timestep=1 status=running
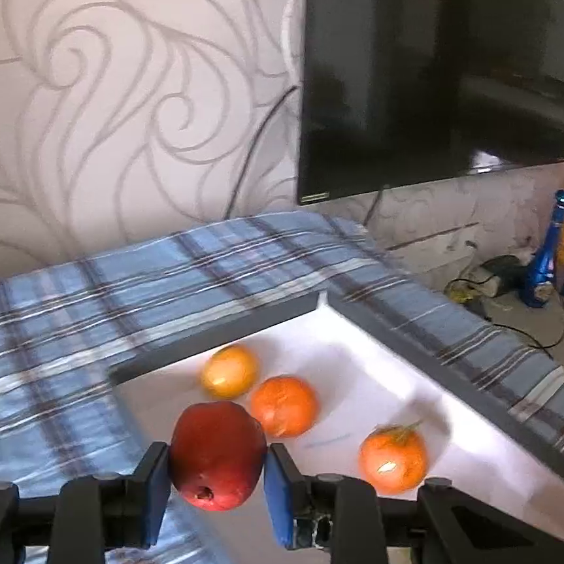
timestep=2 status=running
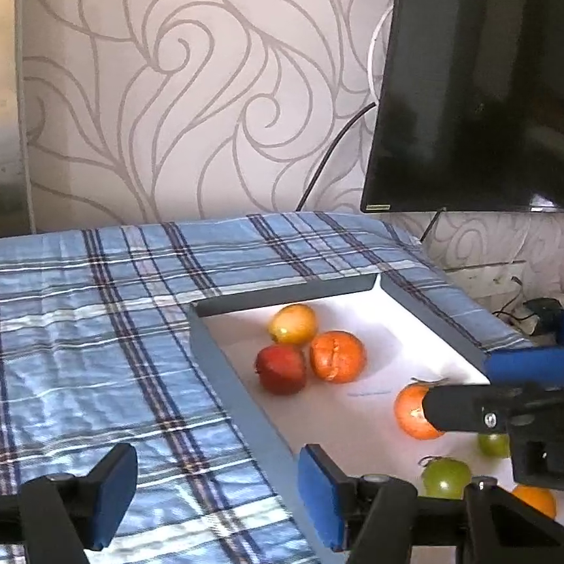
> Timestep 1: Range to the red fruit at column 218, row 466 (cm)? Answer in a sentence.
From where the picture was taken, the red fruit at column 218, row 466 is about 13.2 cm away.
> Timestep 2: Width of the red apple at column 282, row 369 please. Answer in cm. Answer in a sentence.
Measured across, the red apple at column 282, row 369 comes to 3.3 cm.
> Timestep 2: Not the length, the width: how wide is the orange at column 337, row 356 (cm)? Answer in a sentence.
The orange at column 337, row 356 has a width of 3.9 cm.
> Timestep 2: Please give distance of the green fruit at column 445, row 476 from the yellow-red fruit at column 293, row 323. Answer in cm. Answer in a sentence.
The distance separating the green fruit at column 445, row 476 and the yellow-red fruit at column 293, row 323 is roughly 15.7 cm.
